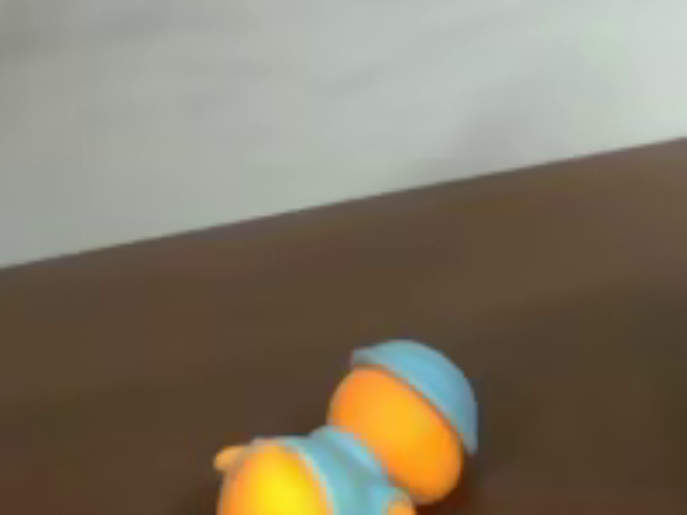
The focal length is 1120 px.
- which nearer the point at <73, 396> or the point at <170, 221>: the point at <73, 396>
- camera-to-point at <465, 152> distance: 62.6 cm
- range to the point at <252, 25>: 59.5 cm
